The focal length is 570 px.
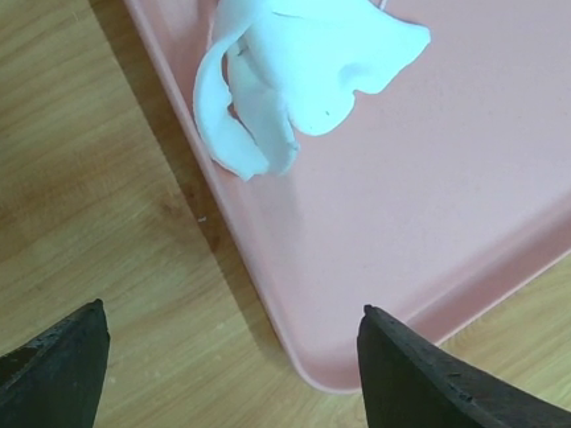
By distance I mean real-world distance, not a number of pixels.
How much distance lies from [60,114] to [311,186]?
0.264 ft

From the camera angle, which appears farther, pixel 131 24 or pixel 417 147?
pixel 417 147

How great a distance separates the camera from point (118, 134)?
0.152 m

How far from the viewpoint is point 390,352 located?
11.8 centimetres

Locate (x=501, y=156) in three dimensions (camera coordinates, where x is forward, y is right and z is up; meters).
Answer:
(0.225, 0.081, 0.021)

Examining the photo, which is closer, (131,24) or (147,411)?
(131,24)

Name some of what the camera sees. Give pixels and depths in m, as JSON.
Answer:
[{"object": "scraps", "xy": [290, 58], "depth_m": 0.158}]

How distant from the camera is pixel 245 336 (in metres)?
0.197

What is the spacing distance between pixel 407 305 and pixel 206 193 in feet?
0.331

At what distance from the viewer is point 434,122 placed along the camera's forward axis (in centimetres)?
20.2

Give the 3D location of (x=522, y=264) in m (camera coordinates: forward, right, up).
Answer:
(0.244, 0.097, -0.021)

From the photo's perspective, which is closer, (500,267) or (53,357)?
(53,357)

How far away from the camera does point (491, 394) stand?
3.62 inches

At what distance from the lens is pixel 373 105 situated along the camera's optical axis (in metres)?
0.187

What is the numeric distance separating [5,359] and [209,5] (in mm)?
101

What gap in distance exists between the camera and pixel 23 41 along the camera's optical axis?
0.133 m

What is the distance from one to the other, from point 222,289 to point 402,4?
104mm

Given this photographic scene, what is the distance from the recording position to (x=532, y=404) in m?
0.089
